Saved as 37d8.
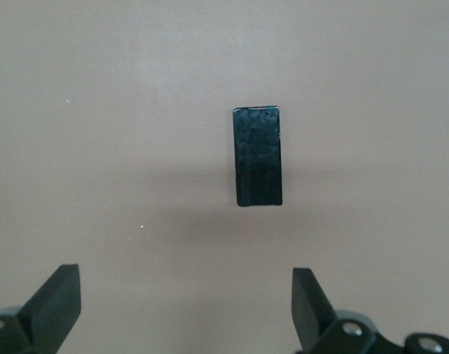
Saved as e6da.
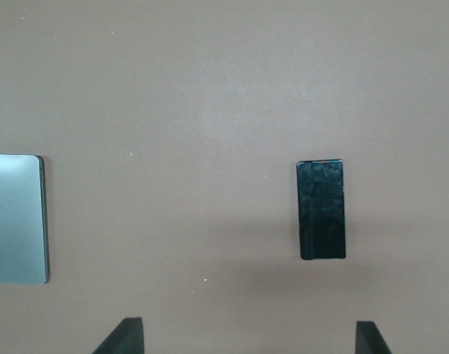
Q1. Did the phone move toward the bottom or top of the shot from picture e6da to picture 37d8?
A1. Top.

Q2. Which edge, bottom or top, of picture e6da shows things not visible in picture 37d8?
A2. Top.

